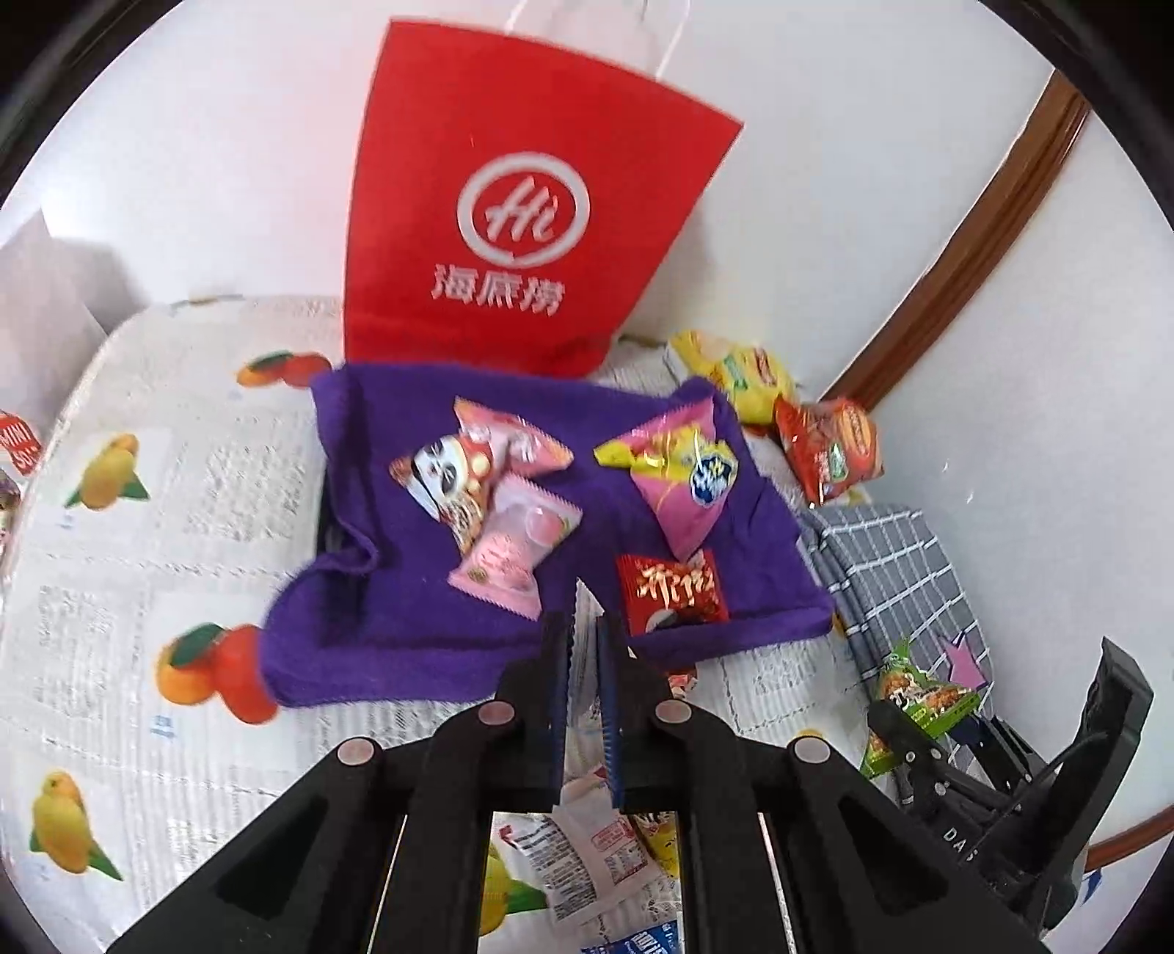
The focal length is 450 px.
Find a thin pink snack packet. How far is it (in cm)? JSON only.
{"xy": [527, 521], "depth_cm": 26.1}
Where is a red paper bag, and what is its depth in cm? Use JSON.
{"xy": [527, 180], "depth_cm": 22.1}
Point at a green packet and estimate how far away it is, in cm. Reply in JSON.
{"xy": [935, 704], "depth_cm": 15.3}
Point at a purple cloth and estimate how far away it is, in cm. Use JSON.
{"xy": [373, 621], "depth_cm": 21.7}
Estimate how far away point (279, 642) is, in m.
0.167
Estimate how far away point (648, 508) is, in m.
0.334
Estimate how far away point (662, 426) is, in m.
0.331
